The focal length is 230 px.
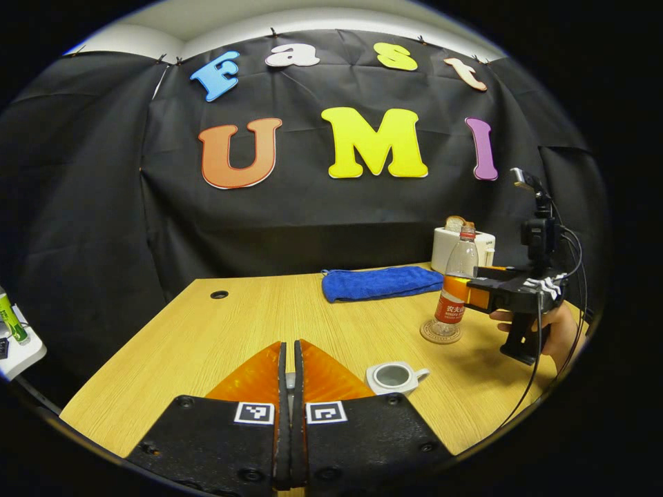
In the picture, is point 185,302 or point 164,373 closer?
point 164,373

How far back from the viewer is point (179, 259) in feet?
2.179

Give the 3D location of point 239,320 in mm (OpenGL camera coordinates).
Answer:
(-194, -178, -422)

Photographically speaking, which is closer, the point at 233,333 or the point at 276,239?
the point at 233,333

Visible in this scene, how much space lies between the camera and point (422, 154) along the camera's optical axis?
0.668m

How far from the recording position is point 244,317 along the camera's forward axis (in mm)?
438

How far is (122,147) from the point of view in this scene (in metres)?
0.431

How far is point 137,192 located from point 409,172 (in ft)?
3.160

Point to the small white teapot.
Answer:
[393, 377]

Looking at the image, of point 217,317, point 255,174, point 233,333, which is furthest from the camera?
point 255,174

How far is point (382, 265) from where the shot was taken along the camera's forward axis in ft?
2.462

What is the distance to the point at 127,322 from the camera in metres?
0.477

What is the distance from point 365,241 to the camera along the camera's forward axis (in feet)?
2.339

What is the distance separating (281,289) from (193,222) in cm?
40.2

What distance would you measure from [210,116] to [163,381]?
92.6 centimetres

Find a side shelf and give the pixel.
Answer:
(14, 345)

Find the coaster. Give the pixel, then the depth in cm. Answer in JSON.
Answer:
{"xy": [440, 333], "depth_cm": 35.9}

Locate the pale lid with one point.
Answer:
(289, 380)

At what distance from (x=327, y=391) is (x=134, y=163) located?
3.021 feet

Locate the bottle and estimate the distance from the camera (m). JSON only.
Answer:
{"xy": [454, 289], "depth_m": 0.325}

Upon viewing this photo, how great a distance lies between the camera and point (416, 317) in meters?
0.443

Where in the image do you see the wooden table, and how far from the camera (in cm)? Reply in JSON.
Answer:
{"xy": [197, 331], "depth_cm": 35.8}

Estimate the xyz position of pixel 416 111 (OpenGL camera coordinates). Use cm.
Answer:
(35.3, 57.7, -63.8)
